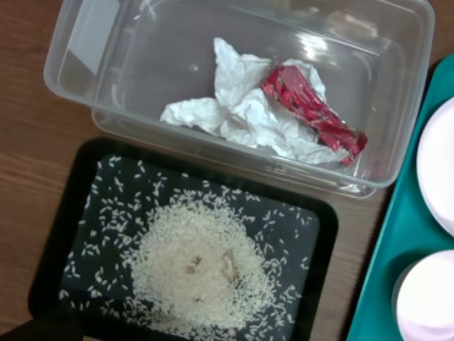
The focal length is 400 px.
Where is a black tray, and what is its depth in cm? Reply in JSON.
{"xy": [313, 241], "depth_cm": 43.7}
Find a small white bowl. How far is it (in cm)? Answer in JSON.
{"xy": [450, 286], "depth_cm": 44.6}
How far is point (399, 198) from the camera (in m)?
0.45
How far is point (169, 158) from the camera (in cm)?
42.9
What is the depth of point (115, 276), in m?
0.41
